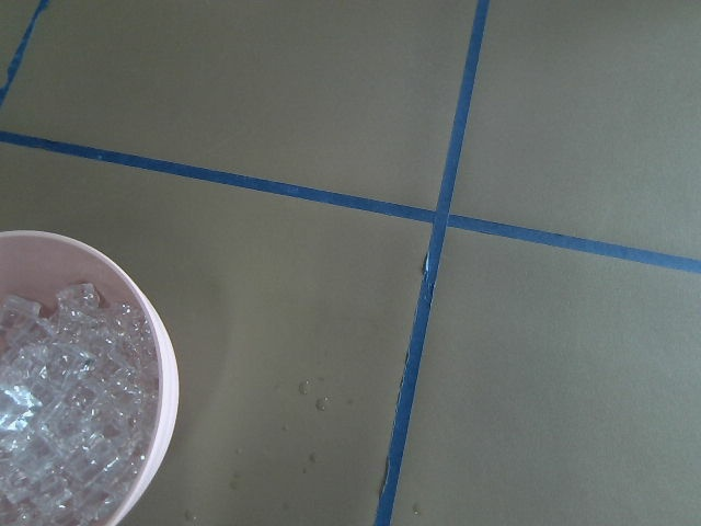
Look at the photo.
<question>Taking depth into account, what's the distance between pixel (313, 403) and pixel (277, 75)?</question>
<answer>around 277 millimetres</answer>
<question>Compute the depth of pixel (303, 331) in camera coordinates.</question>
<answer>around 378 millimetres</answer>
<question>the depth at pixel (310, 403)?</question>
<answer>around 364 millimetres</answer>
<question>What's the depth to pixel (664, 484)?</question>
<answer>around 337 millimetres</answer>
<question>Seen from the camera, which is farther off, pixel (625, 261) or pixel (277, 75)?</question>
<answer>pixel (277, 75)</answer>
<question>Estimate how far pixel (625, 261) lies from pixel (664, 484) in the physical scene.</question>
<answer>around 155 millimetres</answer>
<question>What's the distance from my viewpoint to pixel (654, 256)?</question>
<answer>around 378 millimetres</answer>
